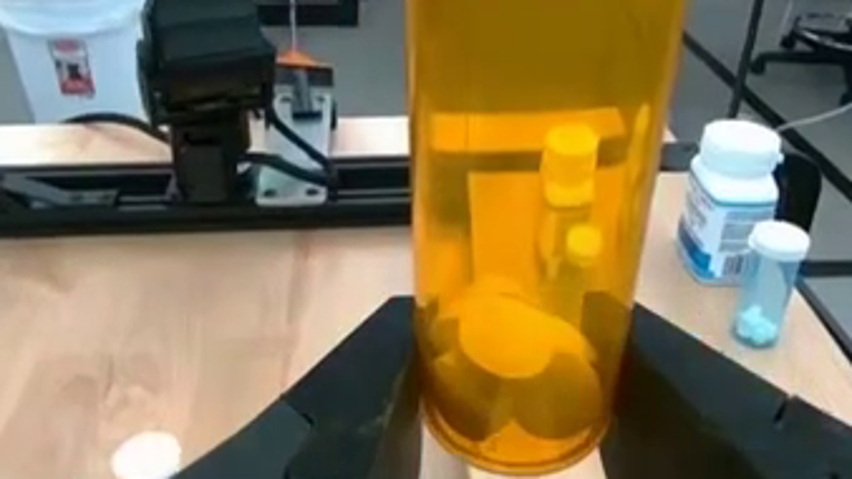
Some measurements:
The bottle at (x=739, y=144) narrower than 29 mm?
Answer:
No.
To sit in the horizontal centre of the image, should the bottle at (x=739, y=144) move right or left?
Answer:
Left.
